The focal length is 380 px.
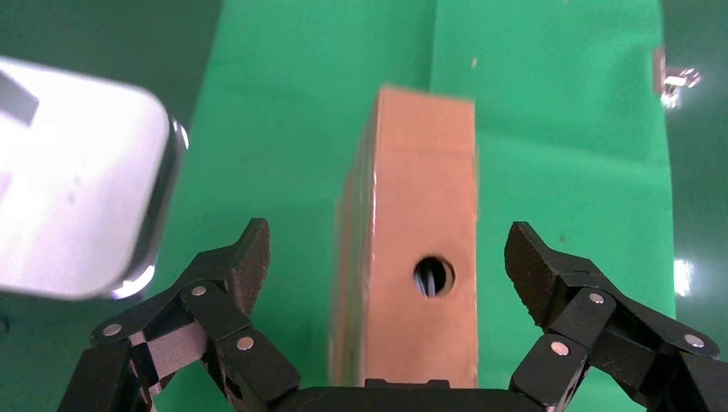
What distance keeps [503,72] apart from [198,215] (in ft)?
1.249

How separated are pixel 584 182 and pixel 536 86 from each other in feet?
0.418

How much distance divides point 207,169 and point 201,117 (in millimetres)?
58

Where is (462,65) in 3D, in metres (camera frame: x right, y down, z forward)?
(0.113, -0.170, 0.440)

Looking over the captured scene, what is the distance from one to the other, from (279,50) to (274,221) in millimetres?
194

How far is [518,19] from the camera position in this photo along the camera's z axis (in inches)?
18.53

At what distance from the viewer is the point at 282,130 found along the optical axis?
39.8cm

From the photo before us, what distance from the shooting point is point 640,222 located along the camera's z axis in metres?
0.423

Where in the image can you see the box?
(421, 215)

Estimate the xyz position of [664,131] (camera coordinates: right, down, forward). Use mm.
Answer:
(367, -97, 456)

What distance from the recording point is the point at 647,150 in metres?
0.445

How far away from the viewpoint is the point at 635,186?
43.2 centimetres

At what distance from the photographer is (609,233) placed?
1.362ft

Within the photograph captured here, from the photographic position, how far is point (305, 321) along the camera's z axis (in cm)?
36.5

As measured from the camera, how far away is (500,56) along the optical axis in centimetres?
45.2
